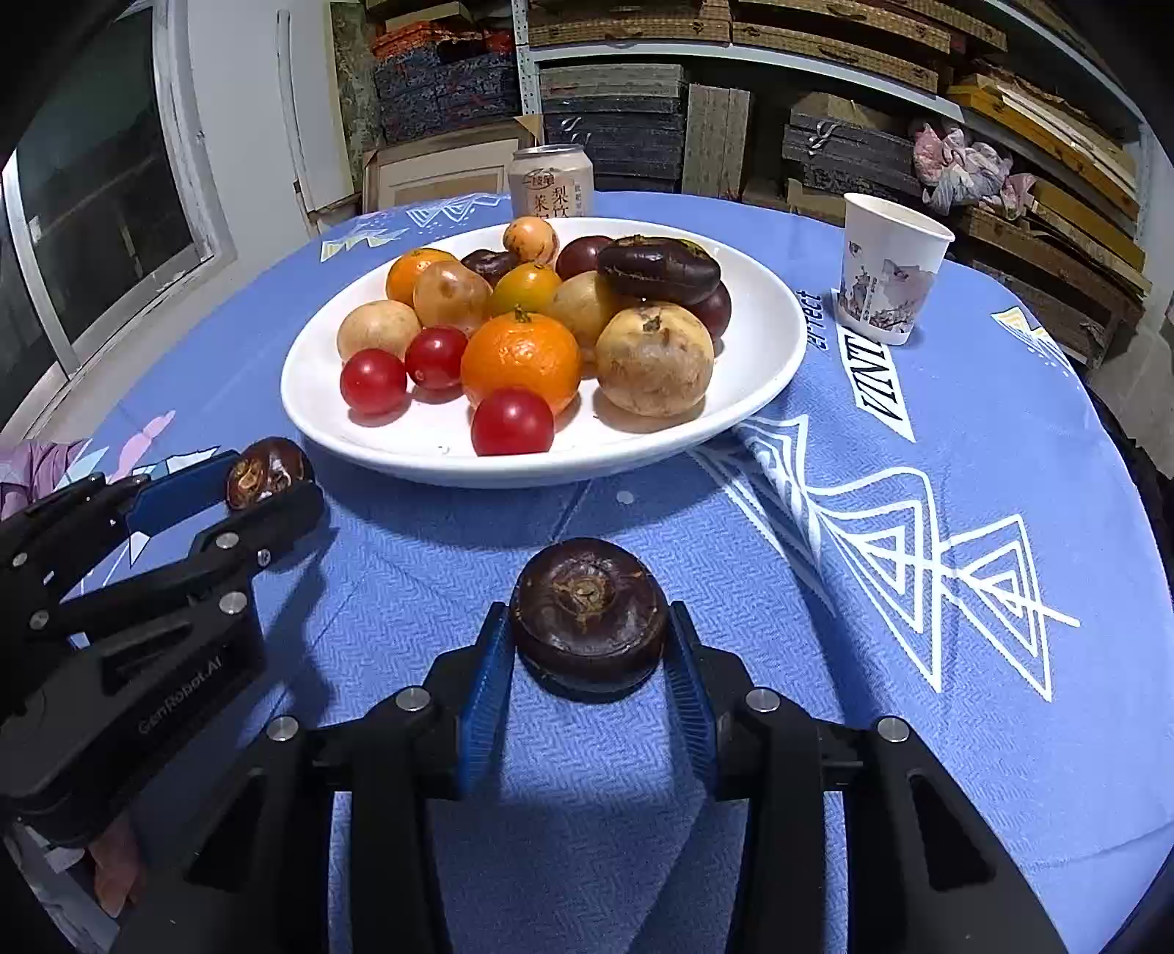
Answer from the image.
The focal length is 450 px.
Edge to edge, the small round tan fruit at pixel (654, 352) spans 4.3 cm.
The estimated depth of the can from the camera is 26.4 cm.
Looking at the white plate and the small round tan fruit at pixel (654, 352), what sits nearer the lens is the small round tan fruit.
